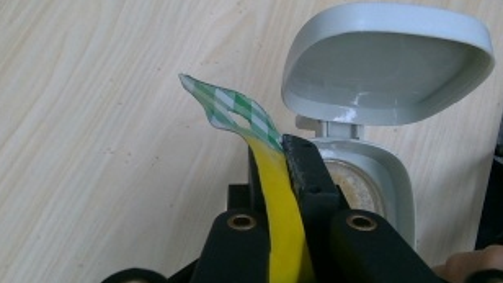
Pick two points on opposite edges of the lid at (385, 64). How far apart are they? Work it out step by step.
True size ≈ 7.2 cm
Opposite edges: (286, 64), (492, 64)
Apparent size = 492 − 286 = 206 px
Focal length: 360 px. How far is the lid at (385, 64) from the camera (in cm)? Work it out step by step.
Distance = focal length × true size ÷ apparent size = 360 × 7.2 ÷ 206 = 12.6 cm
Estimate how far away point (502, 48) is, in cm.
32.5
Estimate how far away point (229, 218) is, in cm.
7.5
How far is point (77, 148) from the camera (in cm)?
27.6
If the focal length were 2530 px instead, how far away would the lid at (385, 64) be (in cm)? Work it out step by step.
Distance = focal length × true size ÷ apparent size = 2530 × 7.2 ÷ 206 = 88.4 cm
